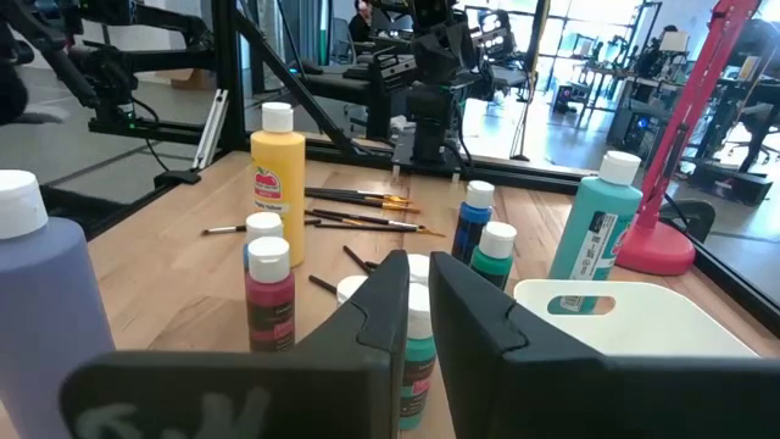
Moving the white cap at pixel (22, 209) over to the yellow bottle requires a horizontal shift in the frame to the right.
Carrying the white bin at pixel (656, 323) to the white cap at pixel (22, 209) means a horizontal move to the left in the frame.
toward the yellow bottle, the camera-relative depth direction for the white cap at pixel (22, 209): farther
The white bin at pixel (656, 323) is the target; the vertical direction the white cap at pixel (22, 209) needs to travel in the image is down.
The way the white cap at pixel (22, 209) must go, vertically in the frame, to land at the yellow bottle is up.
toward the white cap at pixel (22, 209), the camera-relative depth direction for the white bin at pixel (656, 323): closer
